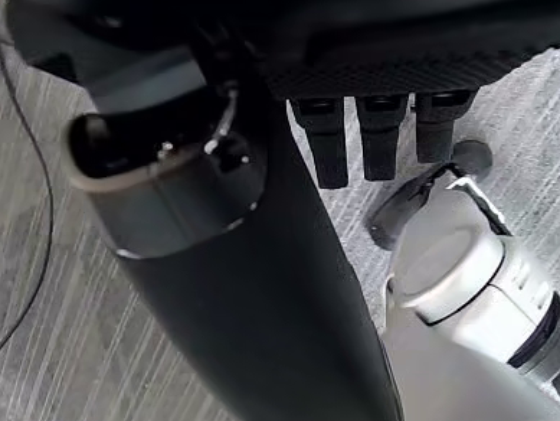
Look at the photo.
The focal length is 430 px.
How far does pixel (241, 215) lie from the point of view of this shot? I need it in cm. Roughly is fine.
7
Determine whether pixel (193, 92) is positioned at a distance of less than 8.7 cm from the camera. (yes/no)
yes
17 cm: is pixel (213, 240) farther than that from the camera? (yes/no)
no
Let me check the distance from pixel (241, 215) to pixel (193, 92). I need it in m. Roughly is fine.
0.02
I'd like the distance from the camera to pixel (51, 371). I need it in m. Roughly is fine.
0.90
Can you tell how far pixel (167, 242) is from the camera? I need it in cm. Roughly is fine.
7
